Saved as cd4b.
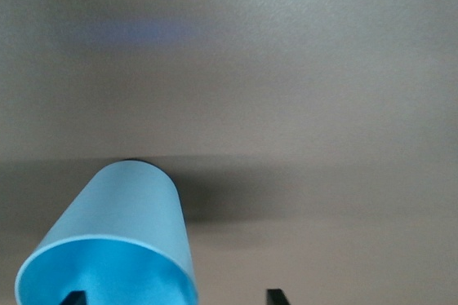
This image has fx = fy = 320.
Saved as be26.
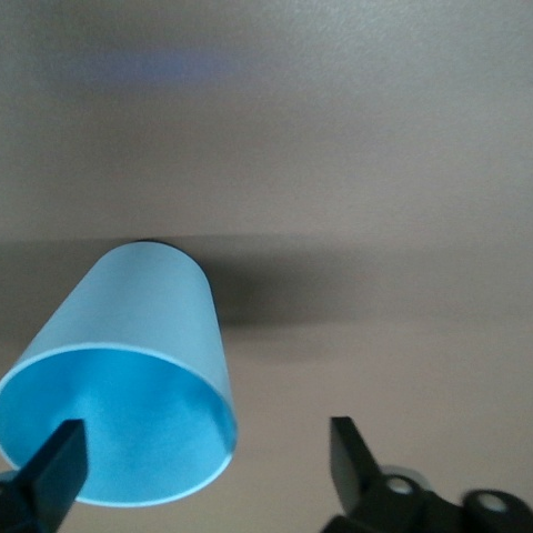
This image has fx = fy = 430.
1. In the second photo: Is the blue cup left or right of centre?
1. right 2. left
2. left
